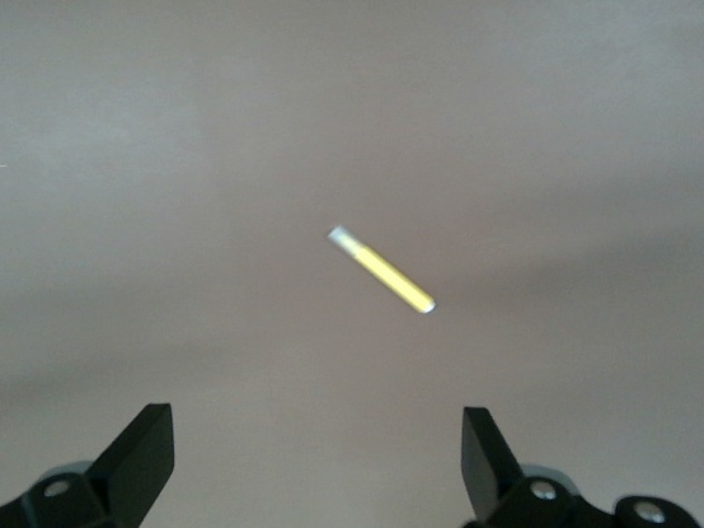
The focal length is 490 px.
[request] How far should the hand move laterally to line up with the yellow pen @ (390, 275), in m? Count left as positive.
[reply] -0.051
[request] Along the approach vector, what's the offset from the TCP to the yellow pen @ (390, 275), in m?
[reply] 0.349
